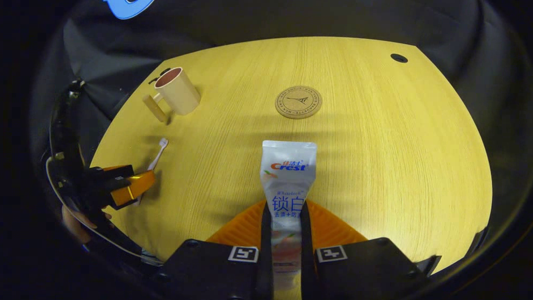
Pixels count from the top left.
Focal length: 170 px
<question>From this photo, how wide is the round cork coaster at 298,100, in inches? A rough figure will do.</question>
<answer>approximately 4 inches</answer>
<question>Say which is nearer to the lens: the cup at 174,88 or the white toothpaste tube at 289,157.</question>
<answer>the white toothpaste tube</answer>
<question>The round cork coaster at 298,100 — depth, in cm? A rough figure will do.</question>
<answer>approximately 34 centimeters</answer>
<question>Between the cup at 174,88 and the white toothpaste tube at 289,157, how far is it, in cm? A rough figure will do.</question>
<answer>approximately 32 centimeters</answer>
